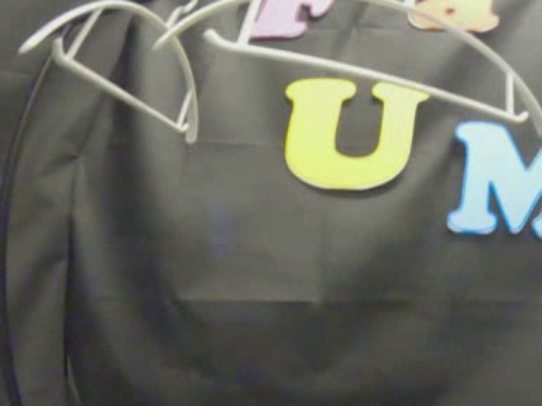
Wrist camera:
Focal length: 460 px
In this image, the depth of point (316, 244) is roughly 940 millimeters.
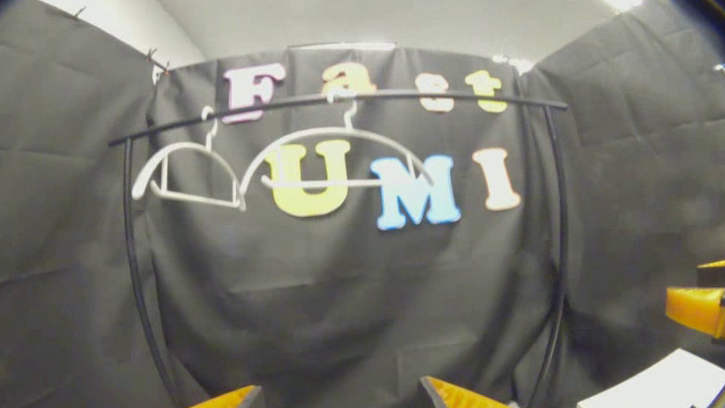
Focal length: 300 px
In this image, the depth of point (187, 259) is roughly 991 millimeters.
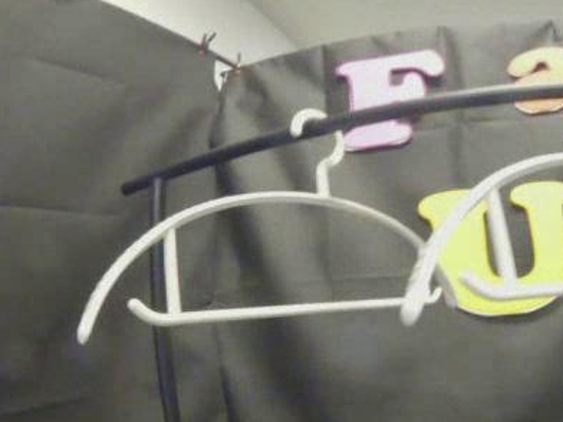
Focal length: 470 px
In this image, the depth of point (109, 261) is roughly 957 millimeters.
